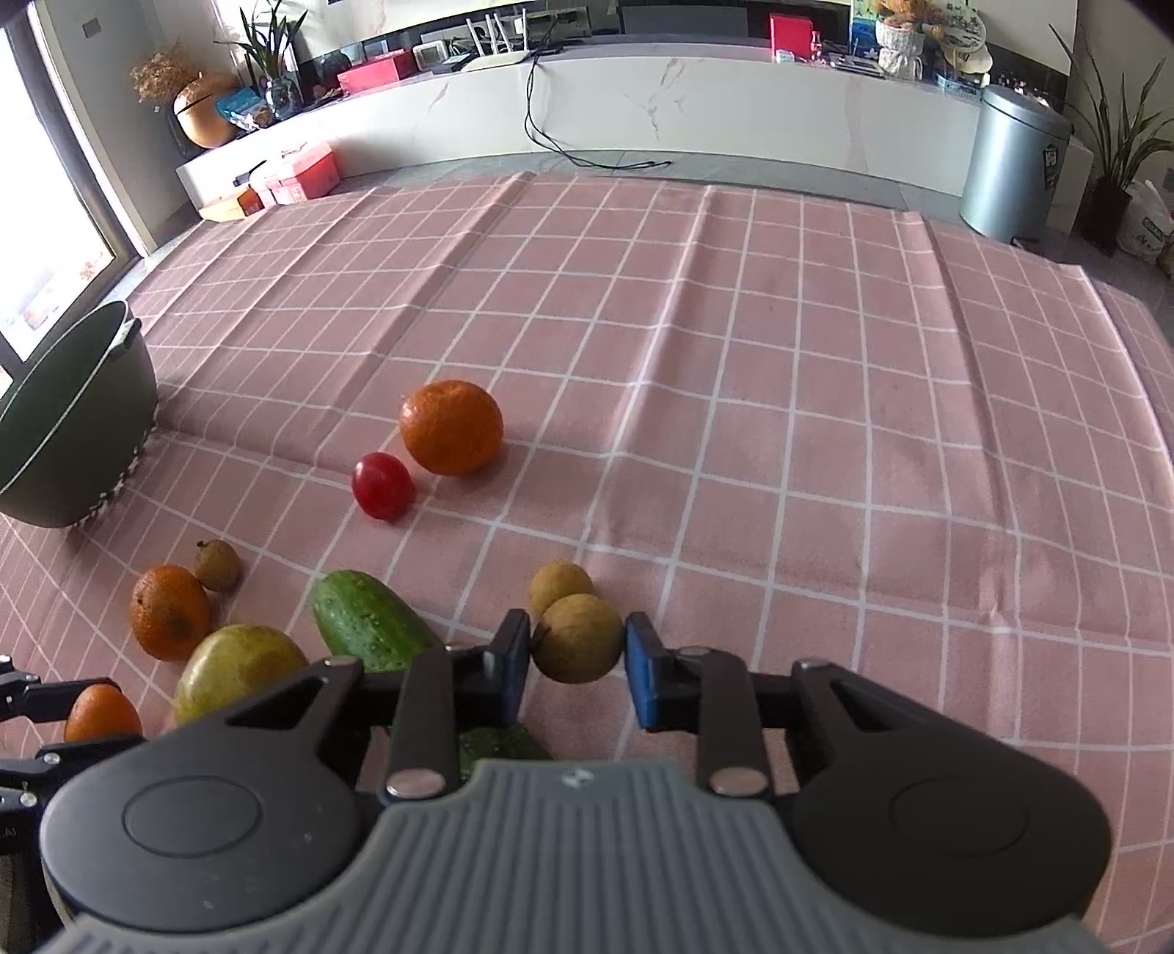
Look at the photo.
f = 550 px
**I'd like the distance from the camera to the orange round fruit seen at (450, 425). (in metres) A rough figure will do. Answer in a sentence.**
From the lens, the orange round fruit seen at (450, 425) is about 0.23 m away.

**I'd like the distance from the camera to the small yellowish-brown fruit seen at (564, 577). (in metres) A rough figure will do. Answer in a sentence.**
From the lens, the small yellowish-brown fruit seen at (564, 577) is about 0.20 m away.

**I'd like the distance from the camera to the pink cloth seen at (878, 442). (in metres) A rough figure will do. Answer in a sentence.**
From the lens, the pink cloth seen at (878, 442) is about 0.23 m away.

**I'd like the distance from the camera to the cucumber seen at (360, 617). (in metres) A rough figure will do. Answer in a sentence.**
From the lens, the cucumber seen at (360, 617) is about 0.18 m away.

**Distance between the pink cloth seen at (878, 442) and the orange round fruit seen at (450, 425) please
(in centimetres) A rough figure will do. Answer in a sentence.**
The distance from the pink cloth seen at (878, 442) to the orange round fruit seen at (450, 425) is 20 cm.

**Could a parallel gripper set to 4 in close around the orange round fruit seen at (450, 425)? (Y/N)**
Y

